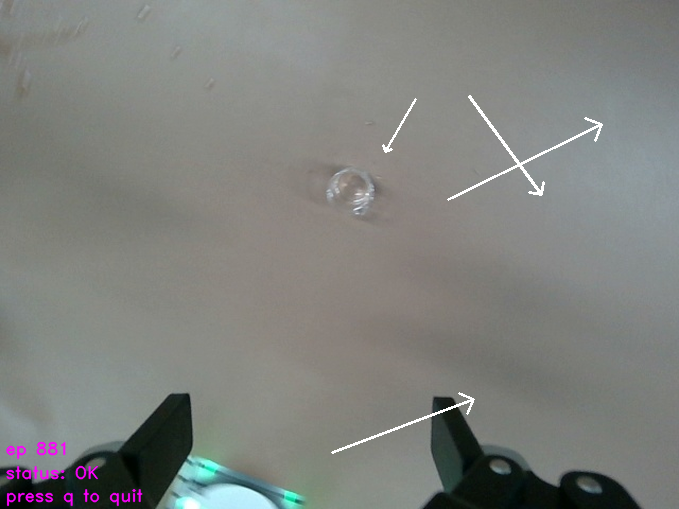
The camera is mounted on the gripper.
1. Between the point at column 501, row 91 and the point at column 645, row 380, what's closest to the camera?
The point at column 501, row 91
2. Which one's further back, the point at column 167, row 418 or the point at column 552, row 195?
The point at column 552, row 195
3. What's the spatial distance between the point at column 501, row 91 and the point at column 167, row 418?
About 45.2 cm
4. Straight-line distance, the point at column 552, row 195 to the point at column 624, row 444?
About 37.3 cm
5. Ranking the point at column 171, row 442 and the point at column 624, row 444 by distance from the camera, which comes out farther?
The point at column 624, row 444
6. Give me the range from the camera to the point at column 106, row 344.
About 58.9 cm
